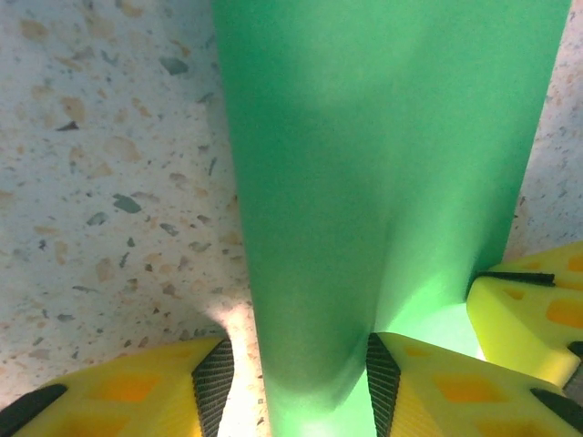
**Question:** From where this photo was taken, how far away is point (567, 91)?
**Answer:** The camera is separated from point (567, 91) by 0.095 m.

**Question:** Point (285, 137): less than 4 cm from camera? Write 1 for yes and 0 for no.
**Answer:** 0

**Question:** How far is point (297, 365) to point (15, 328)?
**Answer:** From point (297, 365) to point (15, 328) it is 0.062 m.

